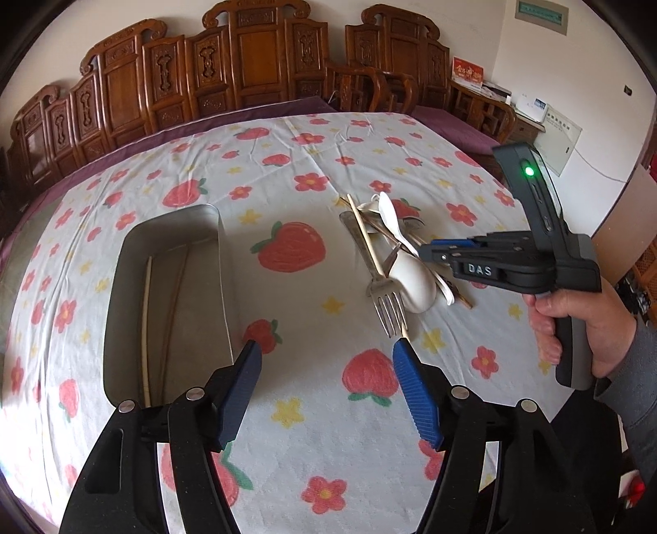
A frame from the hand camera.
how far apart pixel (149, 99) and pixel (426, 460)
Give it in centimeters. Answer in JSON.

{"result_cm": 149}

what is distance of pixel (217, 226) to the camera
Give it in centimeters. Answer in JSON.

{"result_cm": 27}

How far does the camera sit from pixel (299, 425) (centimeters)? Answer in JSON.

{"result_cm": 18}

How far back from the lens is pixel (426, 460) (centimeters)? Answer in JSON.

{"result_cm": 16}

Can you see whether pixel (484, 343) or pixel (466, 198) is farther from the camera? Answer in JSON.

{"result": "pixel (466, 198)"}

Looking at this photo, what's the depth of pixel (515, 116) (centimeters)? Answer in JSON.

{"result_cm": 78}

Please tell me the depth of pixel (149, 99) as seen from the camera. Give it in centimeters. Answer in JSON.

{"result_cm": 74}

